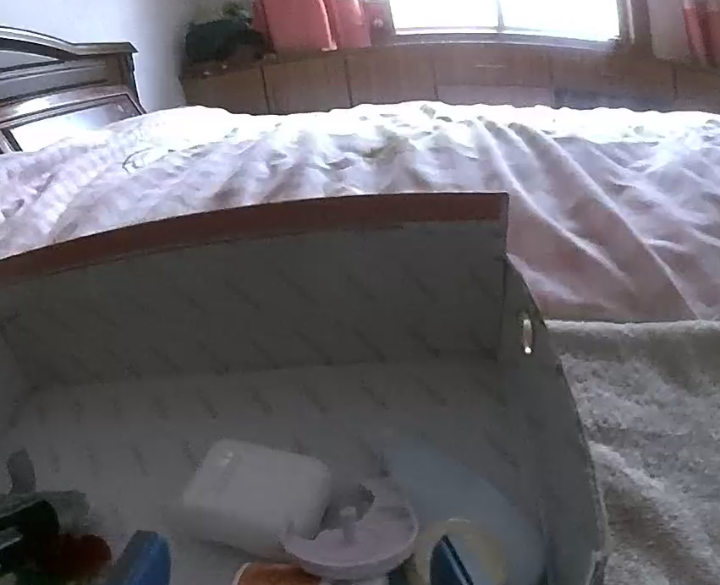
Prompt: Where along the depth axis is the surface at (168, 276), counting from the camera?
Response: Roughly 22.9 cm.

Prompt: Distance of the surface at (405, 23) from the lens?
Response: Around 252.5 cm.

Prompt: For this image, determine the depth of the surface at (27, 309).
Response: 23.9 cm.

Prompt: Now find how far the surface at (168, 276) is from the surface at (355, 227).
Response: Just about 8.9 cm.

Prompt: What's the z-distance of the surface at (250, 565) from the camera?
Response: About 13.0 cm.

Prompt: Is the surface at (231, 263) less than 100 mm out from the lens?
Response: No

